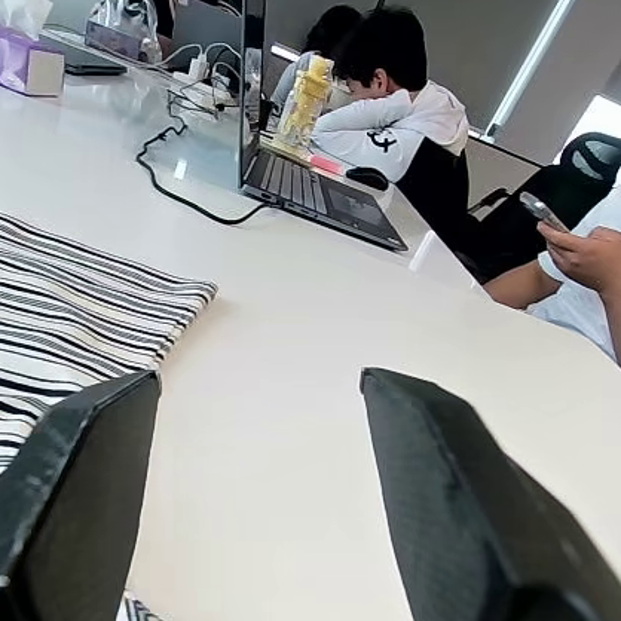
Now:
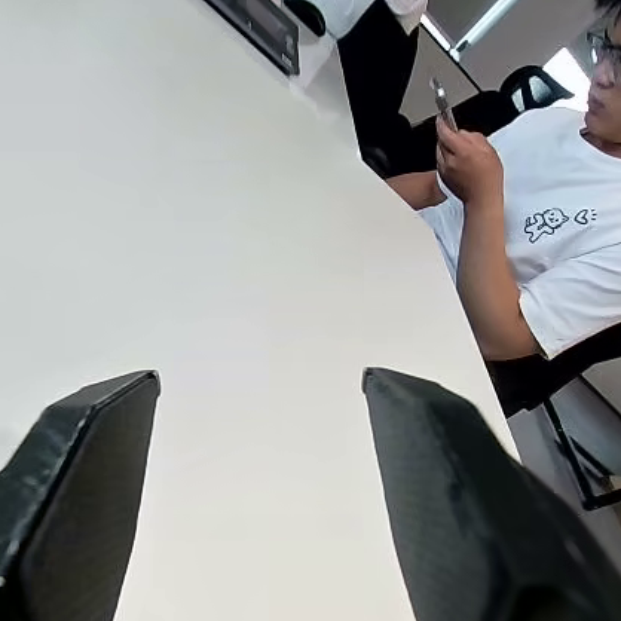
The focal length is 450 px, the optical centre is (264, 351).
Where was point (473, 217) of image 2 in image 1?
[617, 304]
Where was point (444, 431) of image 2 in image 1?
on the gripper
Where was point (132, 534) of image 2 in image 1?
on the gripper
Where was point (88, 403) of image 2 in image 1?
on the gripper
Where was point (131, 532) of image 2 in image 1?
on the gripper
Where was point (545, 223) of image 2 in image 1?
out of view
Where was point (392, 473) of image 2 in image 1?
on the gripper
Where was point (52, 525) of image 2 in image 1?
on the gripper
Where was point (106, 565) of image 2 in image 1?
on the gripper
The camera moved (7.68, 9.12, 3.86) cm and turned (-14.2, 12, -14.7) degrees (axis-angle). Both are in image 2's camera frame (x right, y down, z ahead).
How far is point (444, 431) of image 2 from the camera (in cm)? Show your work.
Same point in image 1: it moves with the camera, so can't triangulate
Depth by eye ≈ 6.7 cm
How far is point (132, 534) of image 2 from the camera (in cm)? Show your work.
Same point in image 1: it moves with the camera, so can't triangulate
Depth by eye ≈ 8.6 cm
